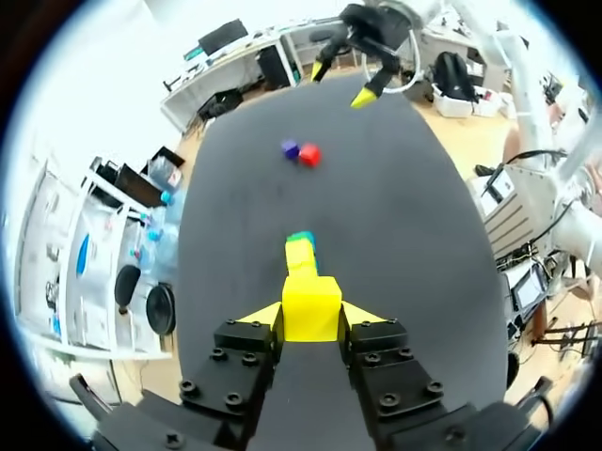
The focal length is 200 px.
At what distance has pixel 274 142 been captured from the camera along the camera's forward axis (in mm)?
472

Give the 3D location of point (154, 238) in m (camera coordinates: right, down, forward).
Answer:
(-0.938, 0.052, 0.923)

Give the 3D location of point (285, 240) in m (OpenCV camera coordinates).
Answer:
(-0.045, 0.019, 0.360)

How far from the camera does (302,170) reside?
411mm

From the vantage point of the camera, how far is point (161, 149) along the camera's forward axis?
1454mm

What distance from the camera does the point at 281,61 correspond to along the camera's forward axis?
1.637 meters

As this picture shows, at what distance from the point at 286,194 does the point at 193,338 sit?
1.229 feet

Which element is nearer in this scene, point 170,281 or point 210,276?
point 210,276

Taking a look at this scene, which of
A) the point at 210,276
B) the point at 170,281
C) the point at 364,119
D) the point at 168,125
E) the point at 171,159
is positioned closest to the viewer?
the point at 210,276

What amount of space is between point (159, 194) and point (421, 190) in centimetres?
204.3

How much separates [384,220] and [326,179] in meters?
0.140

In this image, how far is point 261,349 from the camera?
6.4 cm

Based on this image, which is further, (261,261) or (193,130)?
(193,130)

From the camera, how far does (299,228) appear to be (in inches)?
14.19

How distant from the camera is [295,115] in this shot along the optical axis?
50.0 centimetres

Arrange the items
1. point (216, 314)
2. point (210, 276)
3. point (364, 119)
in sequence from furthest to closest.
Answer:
point (364, 119) > point (210, 276) > point (216, 314)

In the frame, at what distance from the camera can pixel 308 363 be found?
0.267 metres

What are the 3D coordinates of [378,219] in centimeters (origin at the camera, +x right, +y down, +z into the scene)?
(11.9, -1.8, 33.0)

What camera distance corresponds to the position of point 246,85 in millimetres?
2260

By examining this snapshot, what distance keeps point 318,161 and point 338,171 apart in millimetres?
54

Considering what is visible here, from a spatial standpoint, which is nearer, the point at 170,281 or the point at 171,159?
the point at 170,281

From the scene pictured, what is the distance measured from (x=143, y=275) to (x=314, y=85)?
4.637ft

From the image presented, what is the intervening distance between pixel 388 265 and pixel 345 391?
8.71 inches
